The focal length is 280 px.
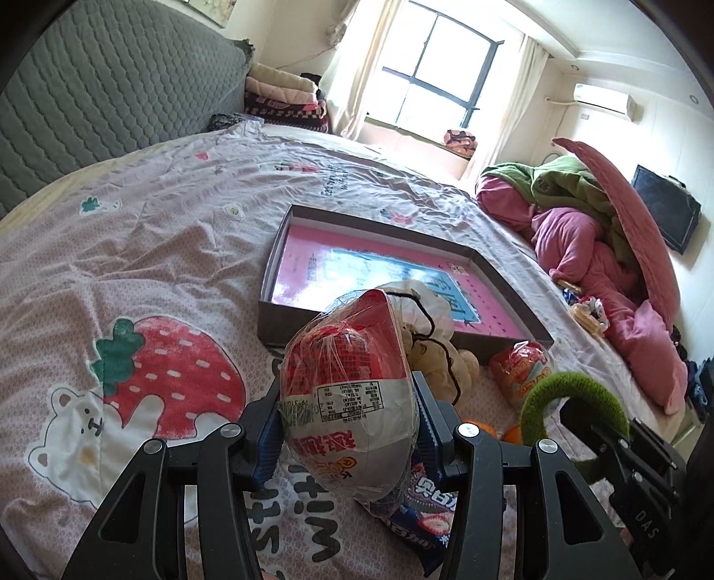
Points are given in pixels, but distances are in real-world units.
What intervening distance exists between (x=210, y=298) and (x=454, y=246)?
1.180 feet

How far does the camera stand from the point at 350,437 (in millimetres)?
74

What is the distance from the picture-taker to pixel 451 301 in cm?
31.2

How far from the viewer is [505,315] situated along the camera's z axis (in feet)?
1.06

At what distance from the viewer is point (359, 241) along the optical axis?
37.7 cm

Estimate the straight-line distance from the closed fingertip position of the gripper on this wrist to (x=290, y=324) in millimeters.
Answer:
74

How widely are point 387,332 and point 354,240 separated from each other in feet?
0.98

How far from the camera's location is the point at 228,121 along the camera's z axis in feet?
3.19

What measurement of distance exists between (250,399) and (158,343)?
0.244 feet

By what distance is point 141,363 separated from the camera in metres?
0.14

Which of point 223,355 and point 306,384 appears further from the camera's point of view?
point 223,355

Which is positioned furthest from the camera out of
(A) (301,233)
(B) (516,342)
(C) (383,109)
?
(C) (383,109)

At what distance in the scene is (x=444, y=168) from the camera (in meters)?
2.71

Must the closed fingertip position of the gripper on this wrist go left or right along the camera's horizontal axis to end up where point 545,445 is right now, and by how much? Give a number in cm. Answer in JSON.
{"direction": "right", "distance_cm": 5.9}

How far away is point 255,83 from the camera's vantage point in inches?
50.58

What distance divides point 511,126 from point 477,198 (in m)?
2.39

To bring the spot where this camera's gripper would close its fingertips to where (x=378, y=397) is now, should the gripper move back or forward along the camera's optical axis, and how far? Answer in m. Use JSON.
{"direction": "back", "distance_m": 0.051}

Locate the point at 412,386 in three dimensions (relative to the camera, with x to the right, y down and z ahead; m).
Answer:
(0.020, 0.027, 0.088)

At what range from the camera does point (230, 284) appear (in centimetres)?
23.3

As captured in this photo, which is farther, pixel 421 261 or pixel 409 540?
pixel 421 261

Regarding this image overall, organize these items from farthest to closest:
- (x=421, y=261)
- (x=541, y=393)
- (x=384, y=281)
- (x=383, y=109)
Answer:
(x=383, y=109)
(x=421, y=261)
(x=384, y=281)
(x=541, y=393)

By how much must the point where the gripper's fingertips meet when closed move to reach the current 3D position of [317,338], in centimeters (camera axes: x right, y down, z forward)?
(-1.1, -2.4, -4.1)

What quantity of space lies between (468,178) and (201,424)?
3.27 m

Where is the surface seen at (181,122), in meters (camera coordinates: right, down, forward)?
(-0.654, -0.705, 0.725)

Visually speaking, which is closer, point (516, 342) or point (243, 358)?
point (243, 358)

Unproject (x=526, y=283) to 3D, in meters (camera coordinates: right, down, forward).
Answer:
(0.357, -0.047, 0.486)

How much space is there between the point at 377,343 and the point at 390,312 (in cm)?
1.4
